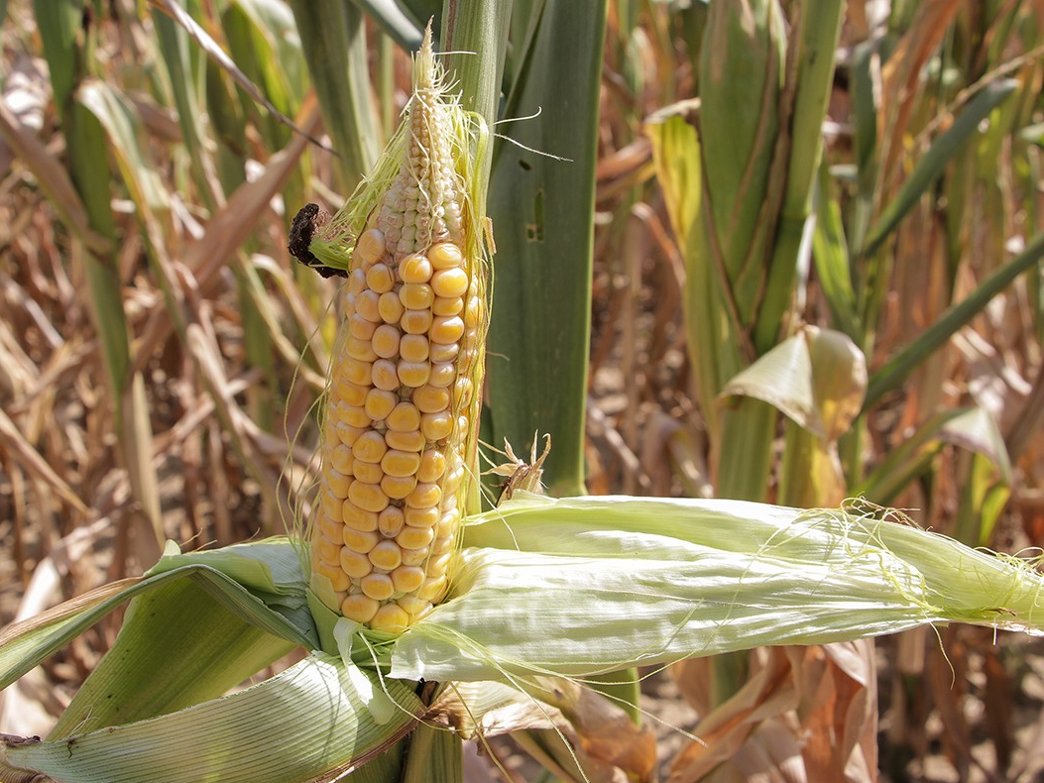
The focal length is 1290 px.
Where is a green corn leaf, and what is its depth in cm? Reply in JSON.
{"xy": [938, 160], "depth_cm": 72.2}
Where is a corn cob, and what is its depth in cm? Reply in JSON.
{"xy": [402, 387], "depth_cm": 40.4}
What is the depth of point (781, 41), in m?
0.589
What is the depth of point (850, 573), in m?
0.411
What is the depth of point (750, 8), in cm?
57.6
